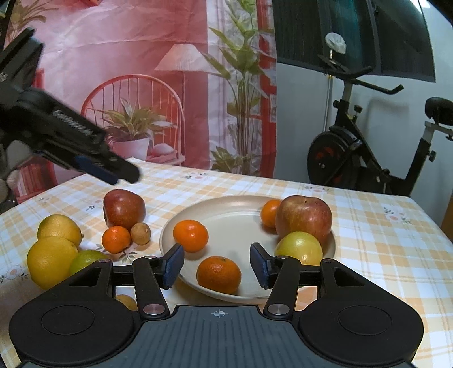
Operator: Depth to the beige plate, please.
Robot: 30.1 centimeters.
Operator: What distance is the yellow-green fruit at [298, 249] from the camera at?
Robot: 16.6 centimeters.
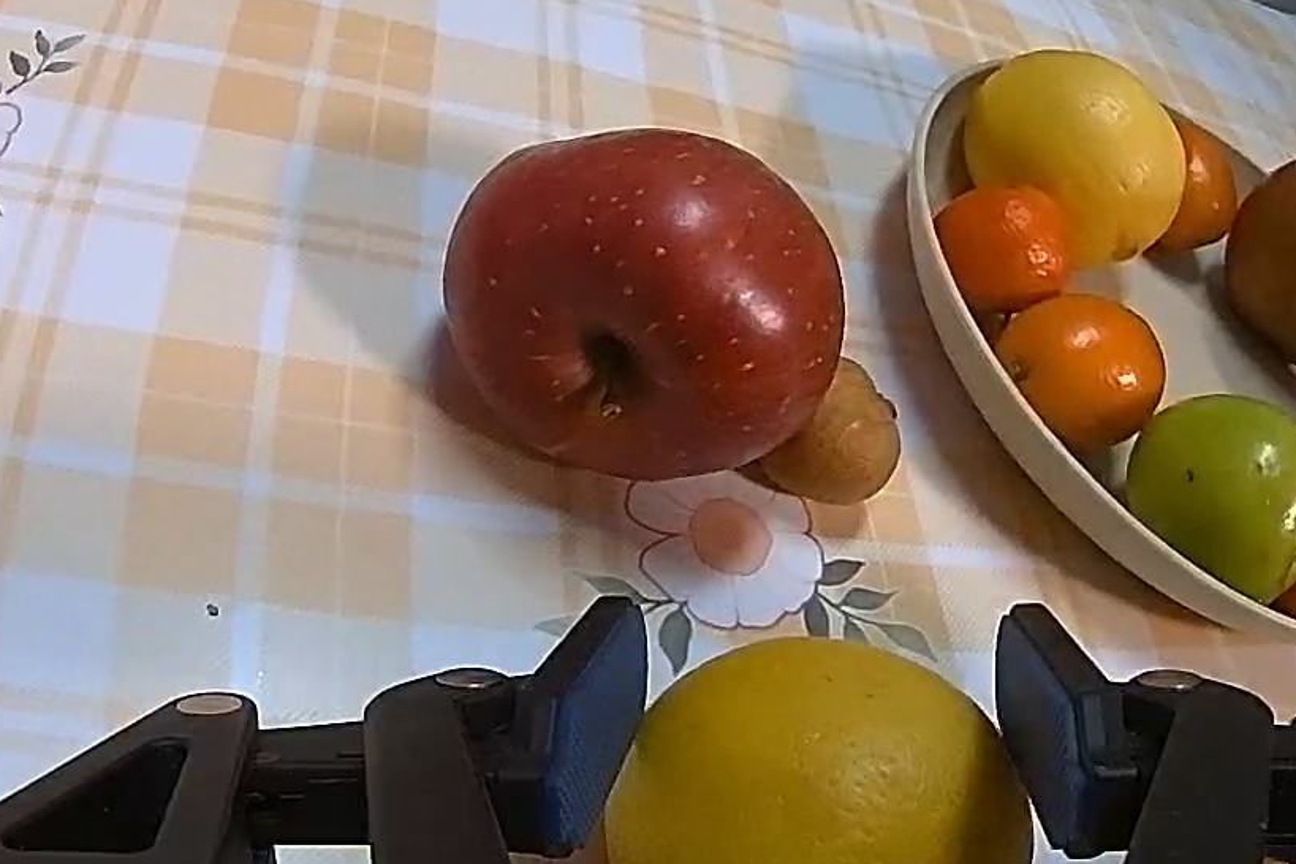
Operator: Depth to the cream plate, please.
Robot: 25.0 centimeters.
Operator: What distance is the red apple from the camera at?
Robot: 17.7 centimeters.
